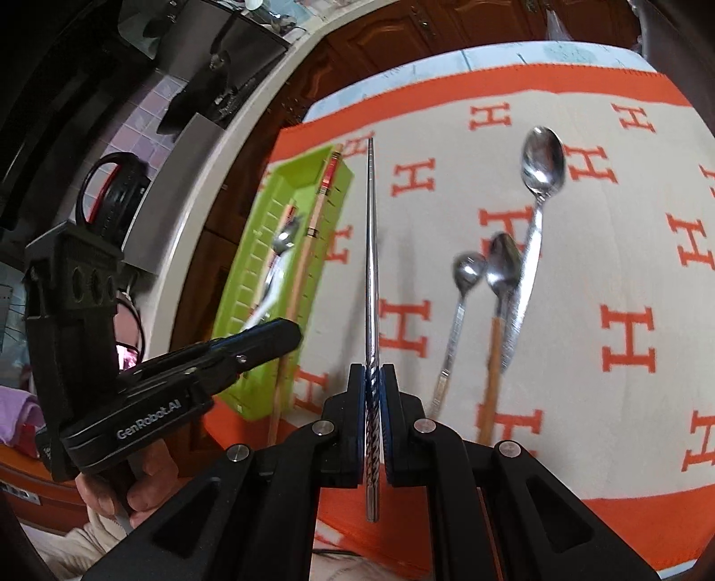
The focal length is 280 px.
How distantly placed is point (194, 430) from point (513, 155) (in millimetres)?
614

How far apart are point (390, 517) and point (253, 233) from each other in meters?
0.344

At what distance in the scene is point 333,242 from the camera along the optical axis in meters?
0.287

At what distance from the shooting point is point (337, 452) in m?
0.072

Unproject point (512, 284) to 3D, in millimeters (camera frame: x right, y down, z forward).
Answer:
(97, -15, 168)

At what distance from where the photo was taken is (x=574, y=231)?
0.158m

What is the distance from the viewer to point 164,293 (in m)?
0.357

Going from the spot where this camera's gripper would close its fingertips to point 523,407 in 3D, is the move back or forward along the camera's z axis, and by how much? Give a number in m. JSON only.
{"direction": "forward", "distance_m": 0.021}

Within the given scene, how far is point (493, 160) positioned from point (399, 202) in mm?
102

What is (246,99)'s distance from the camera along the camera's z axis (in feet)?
1.671

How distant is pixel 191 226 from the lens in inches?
15.37

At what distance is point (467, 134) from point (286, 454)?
30.3 cm

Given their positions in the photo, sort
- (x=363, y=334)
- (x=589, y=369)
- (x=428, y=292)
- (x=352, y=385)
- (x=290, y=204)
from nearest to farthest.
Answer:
(x=352, y=385)
(x=589, y=369)
(x=428, y=292)
(x=363, y=334)
(x=290, y=204)

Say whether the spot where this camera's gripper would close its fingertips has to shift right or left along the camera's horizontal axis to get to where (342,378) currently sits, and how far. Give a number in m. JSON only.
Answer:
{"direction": "left", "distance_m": 0.024}

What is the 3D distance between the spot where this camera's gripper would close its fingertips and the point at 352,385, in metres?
0.030

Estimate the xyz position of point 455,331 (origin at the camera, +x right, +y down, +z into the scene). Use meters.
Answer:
(0.062, 0.018, 0.191)

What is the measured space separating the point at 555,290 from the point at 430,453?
15.2cm

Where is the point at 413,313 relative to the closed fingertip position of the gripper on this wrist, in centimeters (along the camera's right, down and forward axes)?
(3.3, -3.1, 8.5)

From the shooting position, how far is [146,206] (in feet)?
1.161

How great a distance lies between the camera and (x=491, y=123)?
0.219m

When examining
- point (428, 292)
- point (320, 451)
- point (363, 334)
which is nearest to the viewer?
point (320, 451)

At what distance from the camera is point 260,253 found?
33.1 centimetres

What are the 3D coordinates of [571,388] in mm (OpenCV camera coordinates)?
(130, 53, 136)

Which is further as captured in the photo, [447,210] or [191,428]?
[191,428]

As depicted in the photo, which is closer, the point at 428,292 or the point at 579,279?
the point at 579,279

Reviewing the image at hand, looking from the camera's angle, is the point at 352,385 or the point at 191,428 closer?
the point at 352,385

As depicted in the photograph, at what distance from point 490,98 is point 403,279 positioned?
248mm
